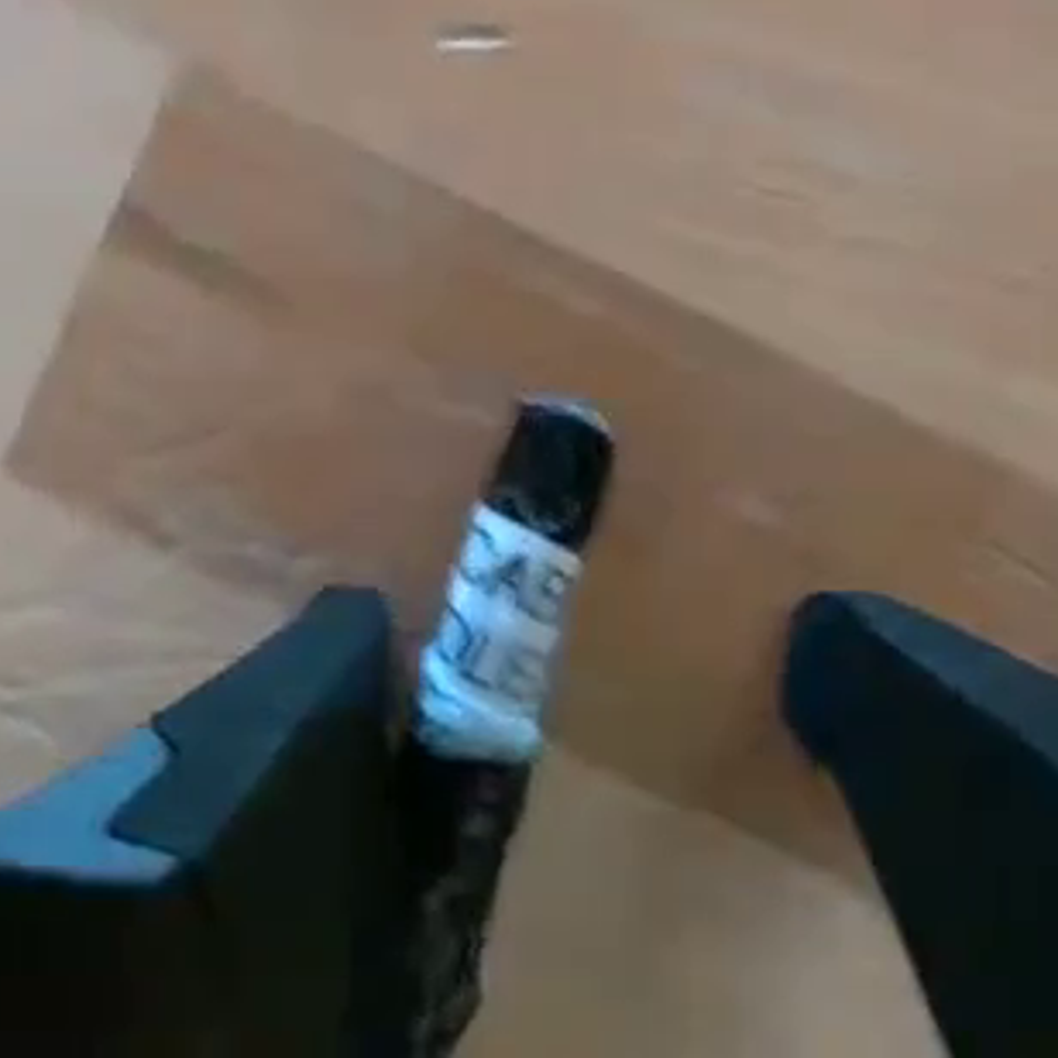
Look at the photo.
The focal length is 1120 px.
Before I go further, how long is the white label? Approximately 0.021 m.
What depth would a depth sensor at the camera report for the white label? It's about 0.101 m away.
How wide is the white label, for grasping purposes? That'd be about 0.011 m.
